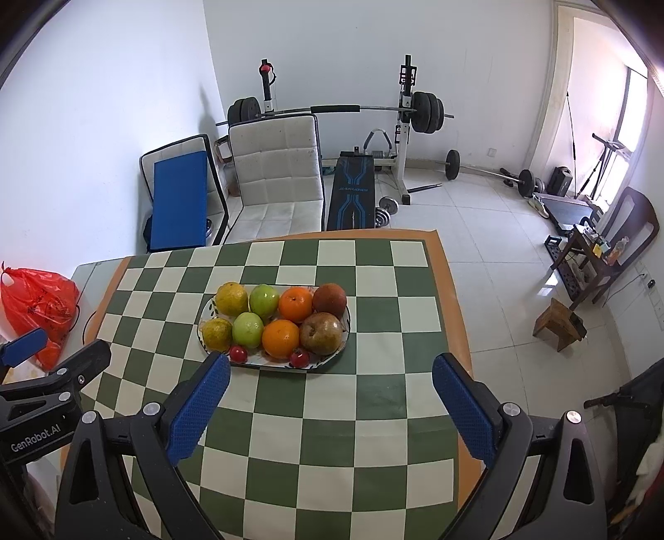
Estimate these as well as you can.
> Give the depth of point (443, 361) relative to the camera. I need it in centimetres. Number only.
10.0
> Point (309, 128) is it farther from camera than point (201, 346)?
Yep.
> Depth to point (301, 124), please. I need it in centimetres. Number only.
91.1
> Is the camera closer to point (473, 242) than to point (183, 144)?
Nope.
> Please give distance of point (443, 361) from point (201, 346). I need it in centimetres. Number only.
45.2
